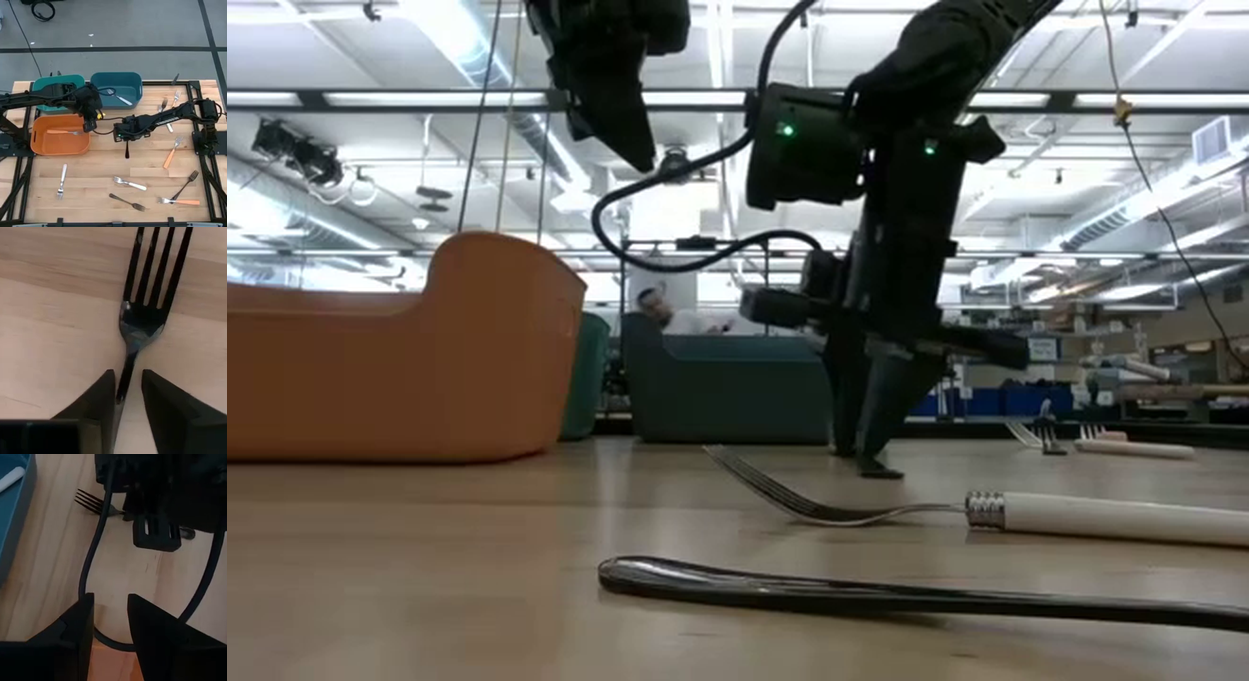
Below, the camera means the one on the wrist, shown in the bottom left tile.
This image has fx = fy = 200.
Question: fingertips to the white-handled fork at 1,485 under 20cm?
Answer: no

